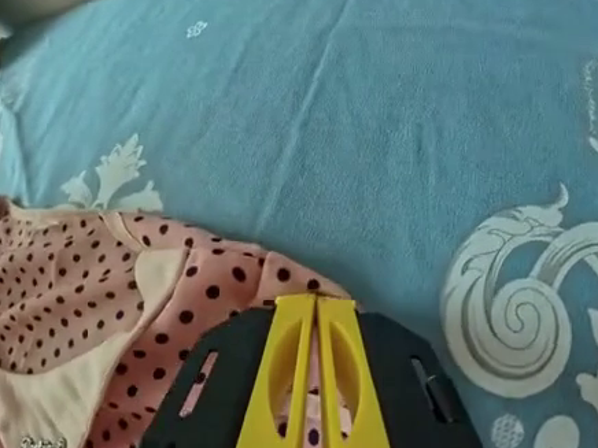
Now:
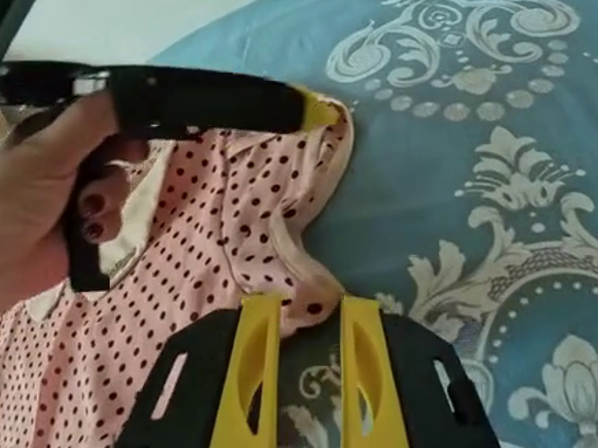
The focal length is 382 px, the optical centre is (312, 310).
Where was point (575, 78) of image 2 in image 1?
out of view
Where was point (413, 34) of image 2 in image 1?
out of view
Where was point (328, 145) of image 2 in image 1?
out of view
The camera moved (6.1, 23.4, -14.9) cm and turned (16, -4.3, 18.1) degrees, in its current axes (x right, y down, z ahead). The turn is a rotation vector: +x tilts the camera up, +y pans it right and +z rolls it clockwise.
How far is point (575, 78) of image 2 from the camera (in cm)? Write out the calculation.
Match in image 1: out of view, so can't triangulate
Depth ≈ 18.9 cm
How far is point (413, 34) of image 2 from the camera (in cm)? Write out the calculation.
Match in image 1: out of view, so can't triangulate
Depth ≈ 27.9 cm
